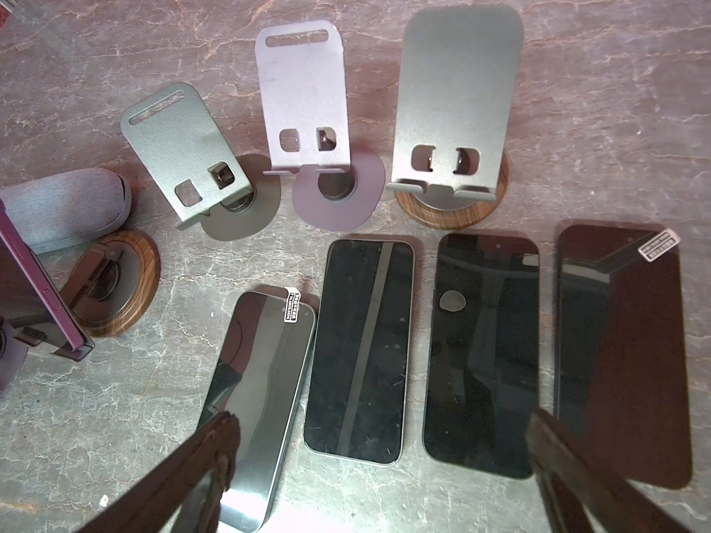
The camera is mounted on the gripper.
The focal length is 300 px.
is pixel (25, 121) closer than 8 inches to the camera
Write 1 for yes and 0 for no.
0
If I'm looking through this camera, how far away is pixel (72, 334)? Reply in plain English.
Its depth is about 9.6 inches.
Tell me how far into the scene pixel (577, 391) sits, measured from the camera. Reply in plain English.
Approximately 7.2 inches.
